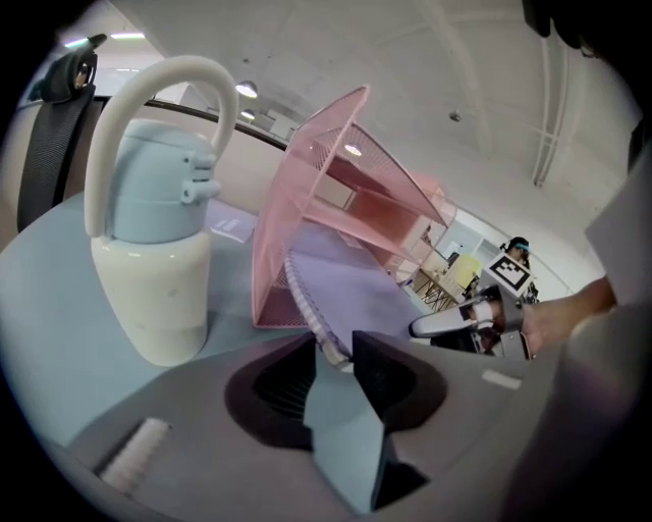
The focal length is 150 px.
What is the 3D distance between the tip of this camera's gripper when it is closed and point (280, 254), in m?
0.086

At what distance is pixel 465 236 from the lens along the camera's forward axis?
377.0 cm

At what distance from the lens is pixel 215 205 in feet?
1.270

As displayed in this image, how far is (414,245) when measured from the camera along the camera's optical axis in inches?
12.15

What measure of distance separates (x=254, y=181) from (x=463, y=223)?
220.80 inches

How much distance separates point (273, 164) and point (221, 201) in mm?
212

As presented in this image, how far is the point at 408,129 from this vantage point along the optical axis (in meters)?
3.135

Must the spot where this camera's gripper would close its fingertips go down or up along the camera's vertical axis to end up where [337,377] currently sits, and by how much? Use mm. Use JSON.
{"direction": "down", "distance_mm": 99}

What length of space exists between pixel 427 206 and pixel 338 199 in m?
0.333

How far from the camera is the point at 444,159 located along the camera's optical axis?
2.825m

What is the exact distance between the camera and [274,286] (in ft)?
0.502

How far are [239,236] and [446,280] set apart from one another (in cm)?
193.1

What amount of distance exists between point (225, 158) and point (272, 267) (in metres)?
0.471

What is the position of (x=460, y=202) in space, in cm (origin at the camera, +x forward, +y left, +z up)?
(272.3, -301.6, 128.9)

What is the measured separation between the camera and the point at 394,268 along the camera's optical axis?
33.0 centimetres

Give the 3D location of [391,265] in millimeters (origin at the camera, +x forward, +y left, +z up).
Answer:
(318, -138, -14)

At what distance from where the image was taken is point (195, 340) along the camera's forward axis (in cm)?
10.0

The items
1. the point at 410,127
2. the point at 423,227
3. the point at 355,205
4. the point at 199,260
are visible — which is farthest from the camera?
the point at 410,127

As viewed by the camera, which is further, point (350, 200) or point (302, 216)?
point (350, 200)

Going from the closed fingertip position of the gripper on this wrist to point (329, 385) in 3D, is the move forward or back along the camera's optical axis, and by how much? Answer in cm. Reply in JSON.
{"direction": "forward", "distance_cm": 4.4}

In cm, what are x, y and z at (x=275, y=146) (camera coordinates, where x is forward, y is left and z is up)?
(42.4, 17.4, 37.2)

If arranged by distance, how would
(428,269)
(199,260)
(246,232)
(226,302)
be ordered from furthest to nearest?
(428,269), (246,232), (226,302), (199,260)

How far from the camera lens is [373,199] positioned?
1.235 ft

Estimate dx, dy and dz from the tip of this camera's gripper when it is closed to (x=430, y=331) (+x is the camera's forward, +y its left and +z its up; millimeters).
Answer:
(46, -116, -36)

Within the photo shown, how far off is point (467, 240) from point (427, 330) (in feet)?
18.045

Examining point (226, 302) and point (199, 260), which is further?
point (226, 302)

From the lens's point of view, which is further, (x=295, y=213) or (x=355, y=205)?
(x=355, y=205)
